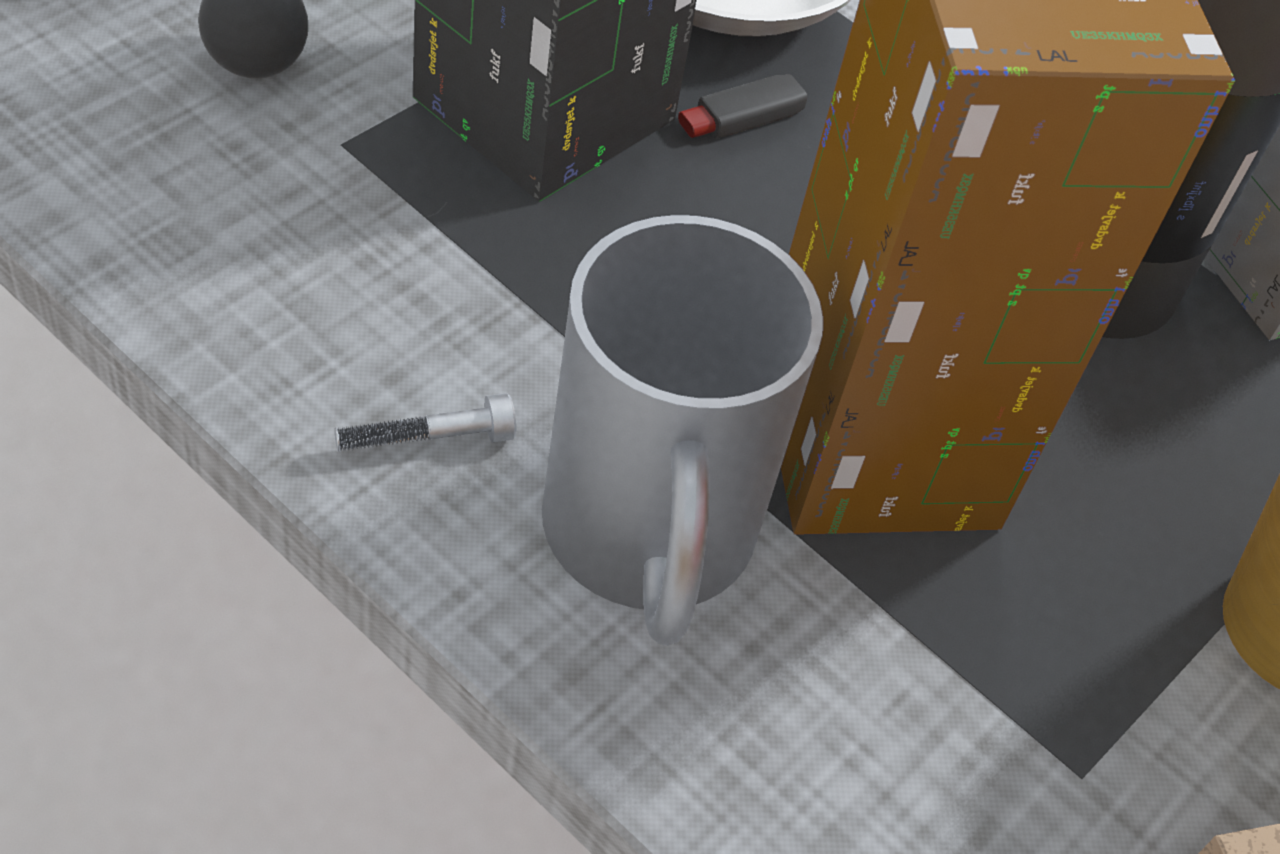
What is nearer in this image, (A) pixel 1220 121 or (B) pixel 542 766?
(B) pixel 542 766

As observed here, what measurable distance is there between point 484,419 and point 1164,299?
0.245 meters

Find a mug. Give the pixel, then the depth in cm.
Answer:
(645, 439), 45.1 cm

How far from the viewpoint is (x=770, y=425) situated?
45.6 centimetres

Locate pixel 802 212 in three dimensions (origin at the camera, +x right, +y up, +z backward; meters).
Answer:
(0.050, 0.066, -0.523)

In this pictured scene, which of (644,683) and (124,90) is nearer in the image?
(644,683)

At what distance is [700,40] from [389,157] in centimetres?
14.3

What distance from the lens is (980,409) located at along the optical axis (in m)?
0.496

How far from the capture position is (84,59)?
0.633m

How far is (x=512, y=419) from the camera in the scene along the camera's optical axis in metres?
0.539

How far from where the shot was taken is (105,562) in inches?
60.79

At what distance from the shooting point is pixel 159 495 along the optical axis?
159.5 cm

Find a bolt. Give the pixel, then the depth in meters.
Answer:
(436, 426), 0.536 meters

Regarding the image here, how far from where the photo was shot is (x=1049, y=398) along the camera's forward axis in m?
0.495

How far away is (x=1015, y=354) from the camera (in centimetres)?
47.6

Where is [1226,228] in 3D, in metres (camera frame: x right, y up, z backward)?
(0.216, 0.073, -0.625)

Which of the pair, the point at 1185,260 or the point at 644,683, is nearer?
the point at 644,683

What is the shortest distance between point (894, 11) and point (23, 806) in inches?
47.12

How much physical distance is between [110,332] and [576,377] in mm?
186
